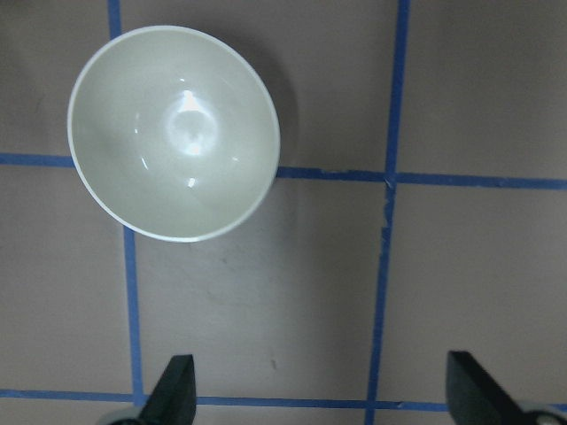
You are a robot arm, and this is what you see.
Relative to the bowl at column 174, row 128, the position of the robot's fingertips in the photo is lower.
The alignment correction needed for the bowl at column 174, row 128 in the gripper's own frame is 113 millimetres left and 109 millimetres up.
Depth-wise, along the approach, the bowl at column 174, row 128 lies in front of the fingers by 215 millimetres.
